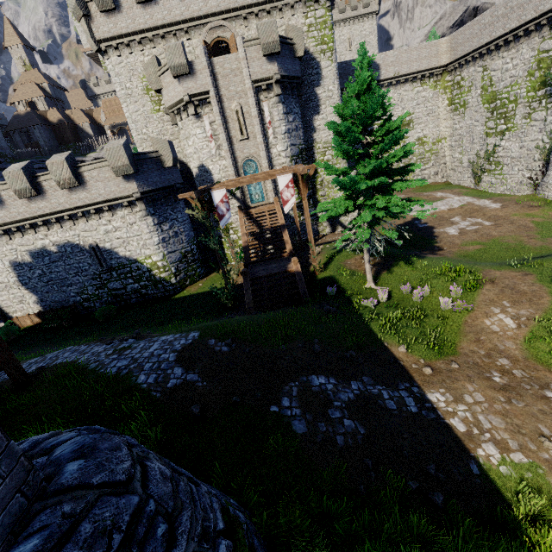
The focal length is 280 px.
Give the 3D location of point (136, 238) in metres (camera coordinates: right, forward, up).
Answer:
(-10.94, 21.67, 2.95)

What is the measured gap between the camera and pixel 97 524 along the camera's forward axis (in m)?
2.70

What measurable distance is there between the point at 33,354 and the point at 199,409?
15565mm

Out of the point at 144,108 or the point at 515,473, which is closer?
the point at 515,473

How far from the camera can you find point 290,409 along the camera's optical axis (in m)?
7.91

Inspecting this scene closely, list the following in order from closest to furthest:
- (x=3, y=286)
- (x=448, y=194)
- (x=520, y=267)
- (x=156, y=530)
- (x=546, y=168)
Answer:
(x=156, y=530) < (x=520, y=267) < (x=3, y=286) < (x=546, y=168) < (x=448, y=194)

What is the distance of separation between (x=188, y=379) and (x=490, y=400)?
9.35m

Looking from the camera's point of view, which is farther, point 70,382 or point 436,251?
point 436,251

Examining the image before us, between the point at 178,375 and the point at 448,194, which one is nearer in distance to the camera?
the point at 178,375

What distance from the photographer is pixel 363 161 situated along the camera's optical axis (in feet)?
43.7

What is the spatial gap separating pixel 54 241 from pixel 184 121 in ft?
46.4

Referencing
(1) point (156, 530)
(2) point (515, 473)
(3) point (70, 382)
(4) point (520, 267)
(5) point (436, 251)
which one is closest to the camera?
(1) point (156, 530)

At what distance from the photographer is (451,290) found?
13633 millimetres

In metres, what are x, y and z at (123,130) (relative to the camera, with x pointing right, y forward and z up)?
(-36.30, 65.81, 34.65)

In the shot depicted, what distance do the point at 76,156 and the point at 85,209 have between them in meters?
43.3

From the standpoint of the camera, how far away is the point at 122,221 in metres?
21.1

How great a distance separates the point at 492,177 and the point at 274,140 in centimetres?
2415

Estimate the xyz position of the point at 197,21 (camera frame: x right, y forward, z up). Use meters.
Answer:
(-6.41, 22.66, 20.92)

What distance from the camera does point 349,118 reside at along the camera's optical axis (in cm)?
1317

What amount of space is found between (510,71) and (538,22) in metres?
3.67

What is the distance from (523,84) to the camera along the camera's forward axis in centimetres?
2423

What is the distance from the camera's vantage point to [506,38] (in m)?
24.5

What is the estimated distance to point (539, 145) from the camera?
23.9 m
